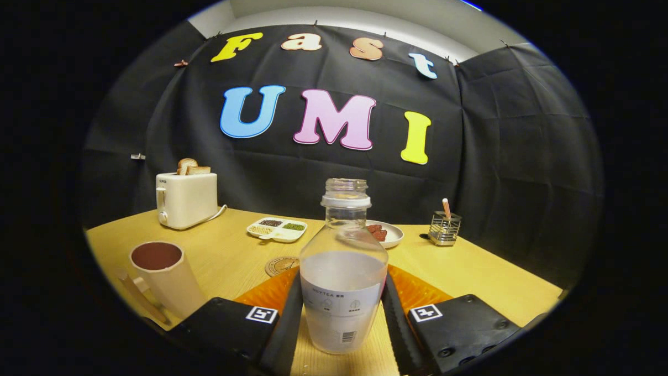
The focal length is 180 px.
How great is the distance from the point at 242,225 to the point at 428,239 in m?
0.544

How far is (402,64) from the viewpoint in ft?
2.432

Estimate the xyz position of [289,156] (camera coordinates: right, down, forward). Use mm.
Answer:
(-186, -148, 726)

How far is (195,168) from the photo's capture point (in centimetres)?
42.3

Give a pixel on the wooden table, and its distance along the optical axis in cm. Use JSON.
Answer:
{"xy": [473, 272], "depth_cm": 25.1}

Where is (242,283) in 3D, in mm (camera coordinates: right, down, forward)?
(-143, 165, 212)

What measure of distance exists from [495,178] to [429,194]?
0.366m

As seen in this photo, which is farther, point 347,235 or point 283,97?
point 283,97

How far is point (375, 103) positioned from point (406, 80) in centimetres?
28.1

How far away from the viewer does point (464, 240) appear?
42.7 cm

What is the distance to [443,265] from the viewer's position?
11.89 inches

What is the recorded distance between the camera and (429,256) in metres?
0.354

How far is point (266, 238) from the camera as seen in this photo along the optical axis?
1.221ft

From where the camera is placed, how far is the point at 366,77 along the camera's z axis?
0.730 m

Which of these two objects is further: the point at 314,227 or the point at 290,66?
the point at 290,66

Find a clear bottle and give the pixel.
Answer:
(343, 294)

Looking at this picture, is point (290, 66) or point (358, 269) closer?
point (358, 269)

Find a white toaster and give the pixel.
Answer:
[187,199]

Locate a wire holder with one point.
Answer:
[445, 227]

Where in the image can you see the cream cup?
(162, 275)

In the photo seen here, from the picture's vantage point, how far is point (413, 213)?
78.7 cm

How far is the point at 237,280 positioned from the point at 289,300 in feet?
0.664

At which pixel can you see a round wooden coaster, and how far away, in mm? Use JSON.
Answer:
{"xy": [278, 266], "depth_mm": 268}
